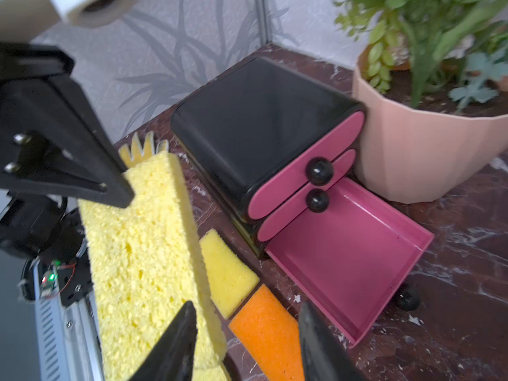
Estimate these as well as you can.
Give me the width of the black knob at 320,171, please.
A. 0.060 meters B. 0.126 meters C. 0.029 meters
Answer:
C
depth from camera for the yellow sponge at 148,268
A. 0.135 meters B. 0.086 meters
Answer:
A
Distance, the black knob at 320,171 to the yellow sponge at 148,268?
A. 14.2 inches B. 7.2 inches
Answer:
B
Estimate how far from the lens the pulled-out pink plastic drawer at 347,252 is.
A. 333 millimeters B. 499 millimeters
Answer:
A
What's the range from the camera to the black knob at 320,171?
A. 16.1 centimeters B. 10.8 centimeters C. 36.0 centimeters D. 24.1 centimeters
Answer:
D
